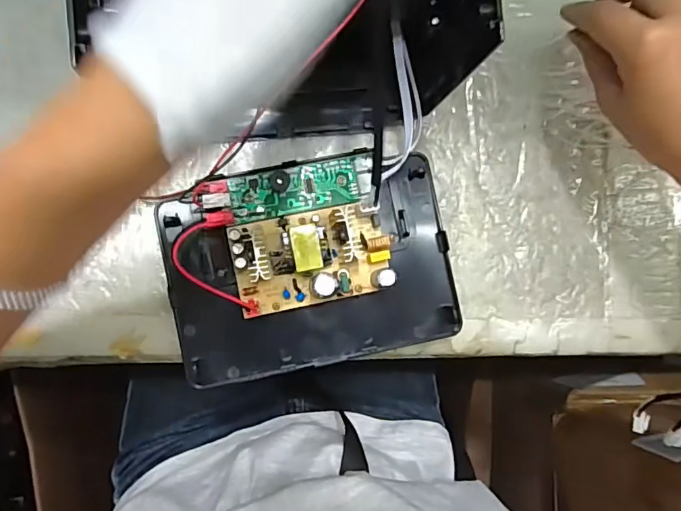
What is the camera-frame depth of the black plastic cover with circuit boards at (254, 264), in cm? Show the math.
Edge pixels: (167, 293), (448, 238)
Physical size across the line of sight ≈ 18.7 cm
Apparent size = √((448 − 167)² + (293 − 238)²) = 286 px
Focal length ≈ 510 px
Depth = focal length × physical size / apparent size = 510 × 18.7 / 286 = 33.3 cm
